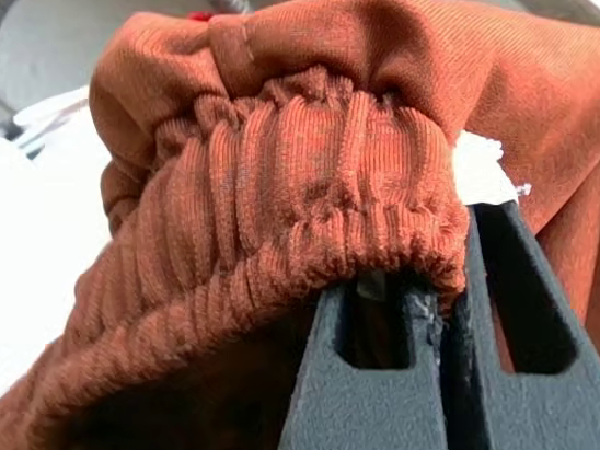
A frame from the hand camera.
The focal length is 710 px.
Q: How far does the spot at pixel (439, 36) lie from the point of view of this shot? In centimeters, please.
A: 10.7cm or so.
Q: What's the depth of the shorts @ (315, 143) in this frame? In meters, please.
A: Its depth is about 0.100m.
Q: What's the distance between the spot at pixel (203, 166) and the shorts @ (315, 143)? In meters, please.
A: That's roughly 0.018m.
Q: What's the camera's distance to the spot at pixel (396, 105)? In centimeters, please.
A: Depth: 10.5cm.
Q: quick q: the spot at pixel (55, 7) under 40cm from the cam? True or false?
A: false
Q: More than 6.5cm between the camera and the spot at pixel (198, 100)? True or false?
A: true
